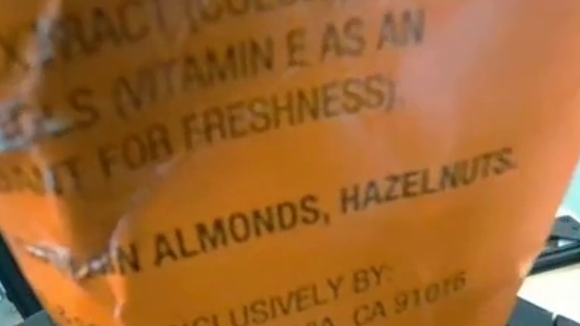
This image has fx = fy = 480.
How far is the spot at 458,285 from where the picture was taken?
6.3 cm.
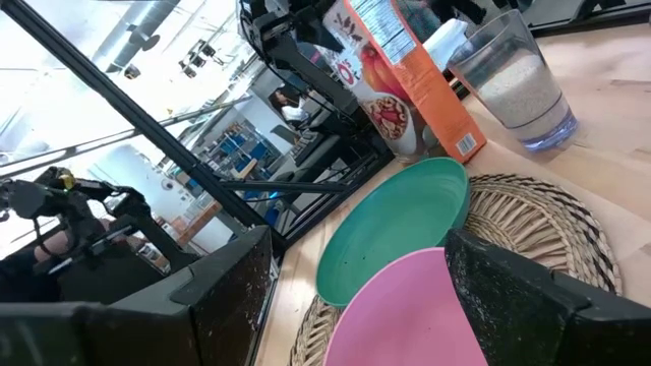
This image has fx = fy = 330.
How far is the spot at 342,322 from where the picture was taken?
28.9 cm.
